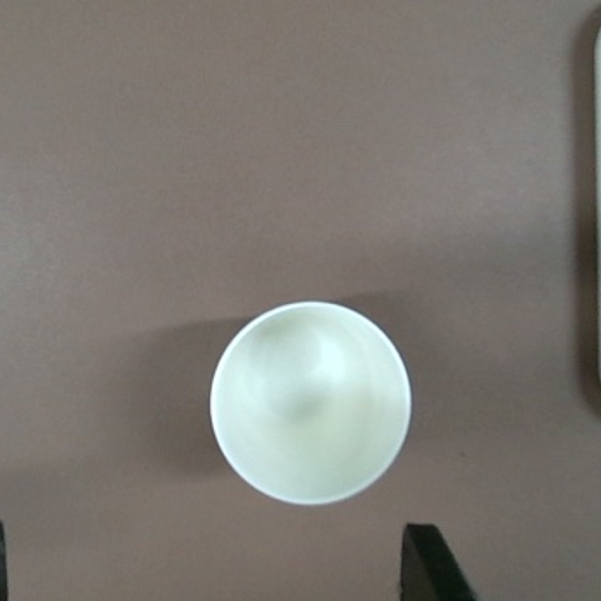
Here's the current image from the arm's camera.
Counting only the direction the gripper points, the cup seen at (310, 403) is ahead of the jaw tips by 17 centimeters.
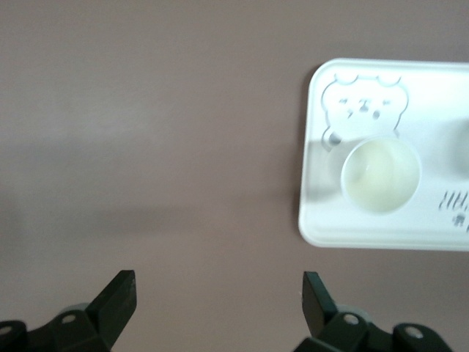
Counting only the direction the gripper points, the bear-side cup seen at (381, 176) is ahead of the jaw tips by 19 centimeters.
